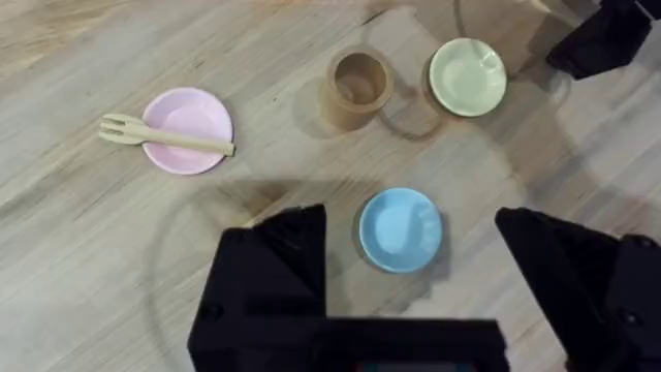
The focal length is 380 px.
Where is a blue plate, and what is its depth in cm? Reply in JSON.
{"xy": [402, 227], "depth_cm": 35.8}
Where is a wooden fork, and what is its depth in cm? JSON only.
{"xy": [166, 136], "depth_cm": 32.7}
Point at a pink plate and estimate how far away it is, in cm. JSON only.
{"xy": [187, 128], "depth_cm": 34.2}
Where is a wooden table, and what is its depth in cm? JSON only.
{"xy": [84, 259], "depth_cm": 32.6}
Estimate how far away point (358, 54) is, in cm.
31.5
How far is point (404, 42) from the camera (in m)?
0.380
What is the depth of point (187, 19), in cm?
35.5
